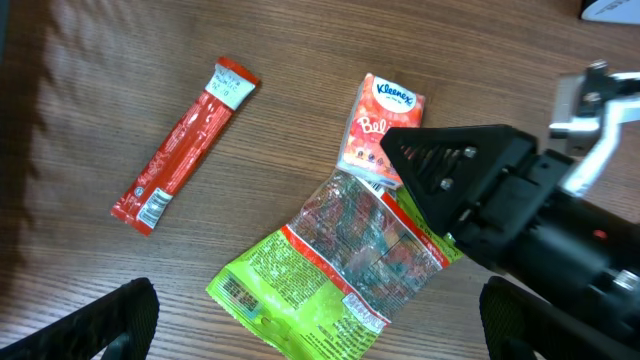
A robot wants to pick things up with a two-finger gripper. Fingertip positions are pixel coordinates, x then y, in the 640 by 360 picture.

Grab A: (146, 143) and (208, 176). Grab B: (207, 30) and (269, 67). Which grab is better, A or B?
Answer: A

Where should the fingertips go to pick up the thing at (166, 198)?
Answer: [[158, 126], [214, 167]]

